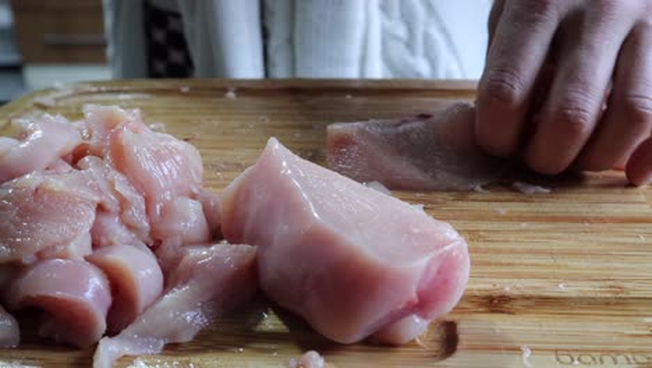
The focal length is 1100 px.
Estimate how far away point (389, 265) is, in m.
0.28
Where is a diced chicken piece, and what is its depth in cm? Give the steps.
Pixel: (342, 250)
Edges: (224, 191), (453, 305)
Size in pixels = √((453 - 224)² + (305 - 191)²) = 256 px
Physical size ≈ 6.8 cm
Distance from the camera = focal length × physical size / size in pixels = 1100 × 6.8 / 256 = 29.2 cm
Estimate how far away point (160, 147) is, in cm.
32.9
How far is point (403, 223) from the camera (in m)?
0.30
